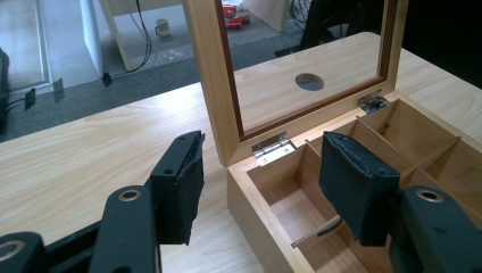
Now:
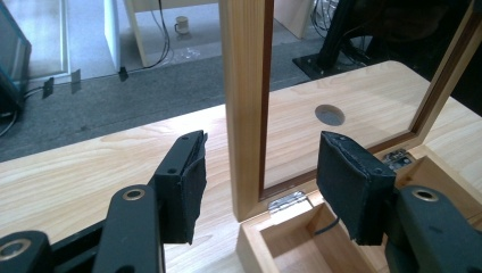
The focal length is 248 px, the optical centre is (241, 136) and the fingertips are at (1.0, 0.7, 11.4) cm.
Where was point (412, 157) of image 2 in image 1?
[386, 101]
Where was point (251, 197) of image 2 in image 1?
[233, 143]
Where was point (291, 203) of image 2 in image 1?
[274, 146]
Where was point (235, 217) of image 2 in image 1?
[221, 164]
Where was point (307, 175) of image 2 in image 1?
[287, 119]
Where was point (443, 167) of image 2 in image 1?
[416, 106]
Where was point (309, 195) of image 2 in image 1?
[292, 139]
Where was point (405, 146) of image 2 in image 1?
[378, 91]
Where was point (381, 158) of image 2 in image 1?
[356, 103]
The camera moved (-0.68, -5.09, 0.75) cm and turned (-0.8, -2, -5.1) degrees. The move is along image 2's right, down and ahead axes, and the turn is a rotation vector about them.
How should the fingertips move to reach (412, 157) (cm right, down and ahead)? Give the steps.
Match in image 1: (386, 101)
Lens distortion: small
Without the rotation = (386, 101) rotated by (0.8, 2, 5.1) degrees = (401, 110)
Shift in y = 110 - 157 = -47 px
Pixels from centre = 110 - 136 = -26 px
Depth = (focal length * move down - pixels from centre * move ahead) / shift = (248 * (-5.09) - (-26) * 0.75) / (-47) = (-1262.32 - (-19.5)) / (-47) = -1242.82 / (-47) = 26.4 cm
Right of the camera ≈ 18.4 cm
Down from the camera ≈ 2.3 cm
From the fingertips = (right, down, depth) - fingertips = (18.4, 2.3, 26.4) - (1.0, 0.7, 11.4) = (17.4, 1.6, 15.0) cm
If I closed now, would that point be between the fingertips? no
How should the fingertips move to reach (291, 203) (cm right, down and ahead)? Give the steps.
Match in image 1: (274, 146)
Lens distortion: small
Without the rotation = (274, 146) rotated by (0.8, 2, 5.1) degrees = (282, 146)
Shift in y = 146 - 203 = -57 px
Pixels from centre = 146 - 136 = 10 px
Depth = (focal length * move down - pixels from centre * move ahead) / shift = (248 * (-5.09) - 10 * 0.75) / (-57) = (-1262.32 - 7.5) / (-57) = -1269.82 / (-57) = 22.3 cm
Right of the camera = (x - centre x) * depth / focal length = (291 - 241) * 22.3 / 248 = 4.5 cm
Down from the camera = (y - centre y) * depth / focal length = (203 - 136) * 22.3 / 248 = 6.0 cm
From the fingertips = (right, down, depth) - fingertips = (4.5, 6.0, 22.3) - (1.0, 0.7, 11.4) = (3.5, 5.3, 10.9) cm
If I closed now, would that point be between the fingertips? no
